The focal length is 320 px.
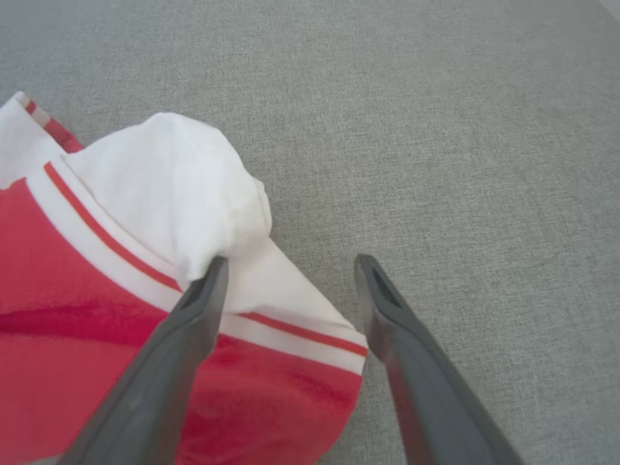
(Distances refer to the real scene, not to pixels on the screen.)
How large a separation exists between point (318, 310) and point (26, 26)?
292 mm

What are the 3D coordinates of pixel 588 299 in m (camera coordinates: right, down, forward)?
(0.126, 0.030, 0.140)

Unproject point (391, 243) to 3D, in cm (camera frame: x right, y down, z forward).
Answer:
(3.7, 0.5, 14.6)

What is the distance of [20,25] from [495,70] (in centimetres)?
32.8

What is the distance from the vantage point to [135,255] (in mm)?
114

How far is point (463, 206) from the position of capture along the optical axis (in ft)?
0.510

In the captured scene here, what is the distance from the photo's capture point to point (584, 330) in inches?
5.29

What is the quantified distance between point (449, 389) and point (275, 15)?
239mm

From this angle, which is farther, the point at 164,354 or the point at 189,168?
the point at 189,168

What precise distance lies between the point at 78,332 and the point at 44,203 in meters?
0.052

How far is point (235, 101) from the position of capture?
0.178 meters

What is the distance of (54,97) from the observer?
0.181 metres

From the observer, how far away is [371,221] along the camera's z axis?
15.0 cm

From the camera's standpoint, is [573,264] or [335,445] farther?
[573,264]

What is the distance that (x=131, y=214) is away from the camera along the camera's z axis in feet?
0.404

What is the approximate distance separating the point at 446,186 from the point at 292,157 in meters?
0.078

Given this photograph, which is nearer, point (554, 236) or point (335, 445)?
point (335, 445)

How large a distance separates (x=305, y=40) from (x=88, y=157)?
0.477ft

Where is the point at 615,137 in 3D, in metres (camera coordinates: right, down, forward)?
(0.174, -0.054, 0.180)

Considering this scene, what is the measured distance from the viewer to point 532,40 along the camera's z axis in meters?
0.213

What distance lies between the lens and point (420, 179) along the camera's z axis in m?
0.160

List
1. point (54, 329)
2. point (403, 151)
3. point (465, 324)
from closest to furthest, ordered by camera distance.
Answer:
point (54, 329), point (465, 324), point (403, 151)

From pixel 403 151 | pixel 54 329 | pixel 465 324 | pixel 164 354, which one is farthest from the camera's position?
pixel 403 151
